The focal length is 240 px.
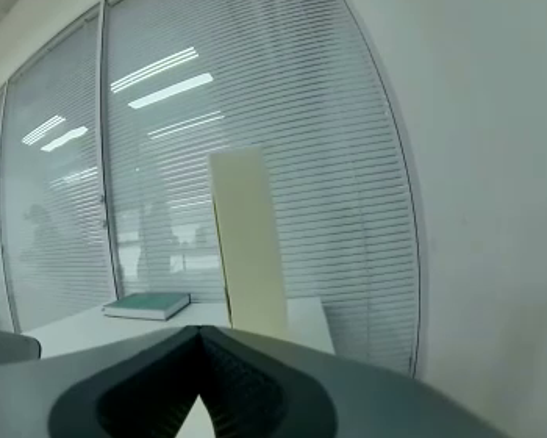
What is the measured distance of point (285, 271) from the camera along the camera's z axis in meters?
0.736

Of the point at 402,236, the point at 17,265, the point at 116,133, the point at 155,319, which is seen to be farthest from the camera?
the point at 17,265

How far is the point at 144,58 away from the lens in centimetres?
77.6

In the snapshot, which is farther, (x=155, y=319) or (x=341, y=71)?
(x=341, y=71)

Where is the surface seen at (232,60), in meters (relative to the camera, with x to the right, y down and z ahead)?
(-0.118, -0.564, 0.737)

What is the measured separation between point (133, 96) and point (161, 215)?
531 millimetres

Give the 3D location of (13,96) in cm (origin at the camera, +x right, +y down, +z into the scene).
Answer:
(-183.1, -92.6, 91.0)

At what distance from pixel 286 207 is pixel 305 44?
0.552 m

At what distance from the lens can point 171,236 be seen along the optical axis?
0.777m

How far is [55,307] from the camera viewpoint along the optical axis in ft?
2.869

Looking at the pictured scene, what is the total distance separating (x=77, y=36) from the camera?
823 mm

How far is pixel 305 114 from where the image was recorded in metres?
0.719

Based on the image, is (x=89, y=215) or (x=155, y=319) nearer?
(x=155, y=319)

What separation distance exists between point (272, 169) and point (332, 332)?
1.741 ft

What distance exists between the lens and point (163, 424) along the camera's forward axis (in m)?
0.068

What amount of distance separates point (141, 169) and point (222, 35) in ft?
2.003

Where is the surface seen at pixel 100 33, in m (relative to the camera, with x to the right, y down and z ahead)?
(-0.802, -0.959, 0.775)

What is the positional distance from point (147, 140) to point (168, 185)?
0.209 metres

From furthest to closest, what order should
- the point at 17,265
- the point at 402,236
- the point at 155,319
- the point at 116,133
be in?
the point at 17,265
the point at 116,133
the point at 402,236
the point at 155,319

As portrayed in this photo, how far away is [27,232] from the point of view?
0.890 meters

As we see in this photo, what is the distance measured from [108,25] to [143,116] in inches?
26.77

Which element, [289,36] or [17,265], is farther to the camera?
[17,265]

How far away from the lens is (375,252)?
70.6 cm
